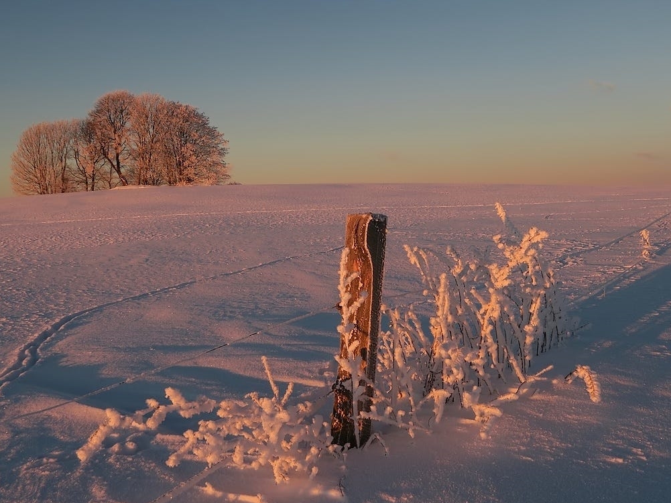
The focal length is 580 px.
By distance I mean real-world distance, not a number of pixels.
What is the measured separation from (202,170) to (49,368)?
3244cm

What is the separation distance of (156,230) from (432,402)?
10.7 metres

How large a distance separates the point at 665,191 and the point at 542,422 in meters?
26.5

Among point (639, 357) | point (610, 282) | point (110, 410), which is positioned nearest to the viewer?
point (110, 410)

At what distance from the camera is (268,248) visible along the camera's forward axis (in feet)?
35.8

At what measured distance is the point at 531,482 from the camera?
8.47ft

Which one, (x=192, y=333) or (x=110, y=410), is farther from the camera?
(x=192, y=333)

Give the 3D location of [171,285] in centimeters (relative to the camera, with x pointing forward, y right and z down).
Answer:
(791, -217, 46)

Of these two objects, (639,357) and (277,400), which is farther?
(639,357)

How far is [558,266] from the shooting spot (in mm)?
8448

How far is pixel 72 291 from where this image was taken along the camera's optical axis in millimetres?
7705

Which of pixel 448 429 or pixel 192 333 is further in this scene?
pixel 192 333

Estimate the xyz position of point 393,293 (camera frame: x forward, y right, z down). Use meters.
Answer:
(7.01, 0.71, 0.51)

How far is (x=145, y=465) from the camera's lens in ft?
10.1

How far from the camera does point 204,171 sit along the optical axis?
36407 millimetres

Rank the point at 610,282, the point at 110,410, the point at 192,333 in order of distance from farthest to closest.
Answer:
the point at 610,282 → the point at 192,333 → the point at 110,410

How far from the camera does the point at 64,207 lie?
1939 cm

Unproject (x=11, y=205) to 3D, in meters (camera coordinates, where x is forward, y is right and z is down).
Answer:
(20.84, -11.17, -1.60)

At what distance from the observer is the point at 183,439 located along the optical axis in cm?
340

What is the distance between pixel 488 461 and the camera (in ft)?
9.14

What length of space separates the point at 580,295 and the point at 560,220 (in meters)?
8.61

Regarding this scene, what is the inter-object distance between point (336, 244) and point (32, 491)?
861 cm

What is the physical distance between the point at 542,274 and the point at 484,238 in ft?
24.5
